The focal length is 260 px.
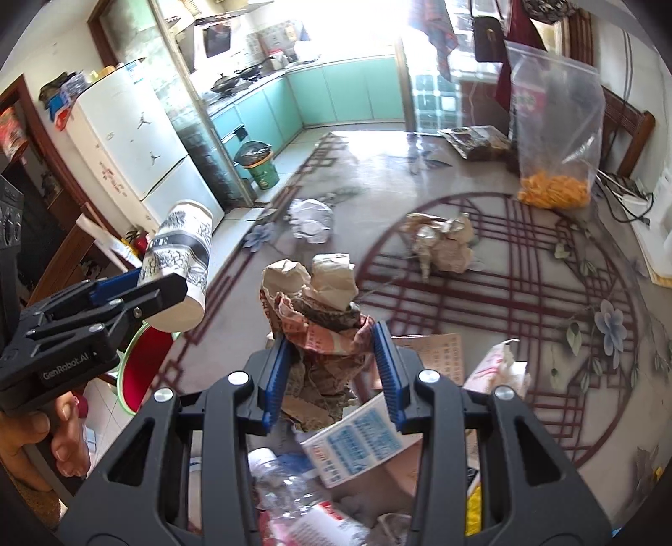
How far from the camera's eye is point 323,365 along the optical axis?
11.1 cm

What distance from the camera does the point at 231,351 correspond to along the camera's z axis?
1.008ft

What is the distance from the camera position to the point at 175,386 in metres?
0.288

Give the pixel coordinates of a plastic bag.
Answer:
[555,139]

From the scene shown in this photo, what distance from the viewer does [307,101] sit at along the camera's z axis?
239.4cm

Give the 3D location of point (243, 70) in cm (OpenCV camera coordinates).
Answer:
(-90.2, -191.7, 192.0)

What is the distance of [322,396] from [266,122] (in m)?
2.552

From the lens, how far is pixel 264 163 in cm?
185.3

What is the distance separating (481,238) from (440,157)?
23.0 cm

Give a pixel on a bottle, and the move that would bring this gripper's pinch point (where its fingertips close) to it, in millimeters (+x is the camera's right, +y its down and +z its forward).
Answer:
[277,471], offset (-54, 158, 51)

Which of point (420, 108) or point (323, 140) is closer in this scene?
point (323, 140)

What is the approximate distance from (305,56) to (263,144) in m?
1.352

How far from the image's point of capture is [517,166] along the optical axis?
0.370 meters

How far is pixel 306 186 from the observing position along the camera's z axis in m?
0.498

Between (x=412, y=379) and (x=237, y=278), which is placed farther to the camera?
(x=237, y=278)

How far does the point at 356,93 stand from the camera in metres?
2.150

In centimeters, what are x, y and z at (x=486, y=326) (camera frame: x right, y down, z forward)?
(17.0, 7.0, 24.6)

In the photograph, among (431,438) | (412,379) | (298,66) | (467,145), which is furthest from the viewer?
(298,66)

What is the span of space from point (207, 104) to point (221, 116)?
530mm
